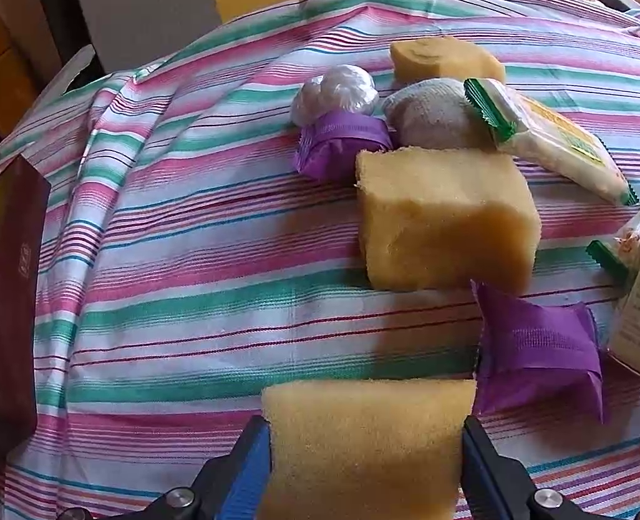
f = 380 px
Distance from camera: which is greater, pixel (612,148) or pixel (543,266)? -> Pixel (612,148)
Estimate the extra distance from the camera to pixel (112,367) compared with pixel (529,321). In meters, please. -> About 0.060 m
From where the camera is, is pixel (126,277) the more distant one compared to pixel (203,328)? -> Yep
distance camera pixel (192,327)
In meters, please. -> About 0.188 m
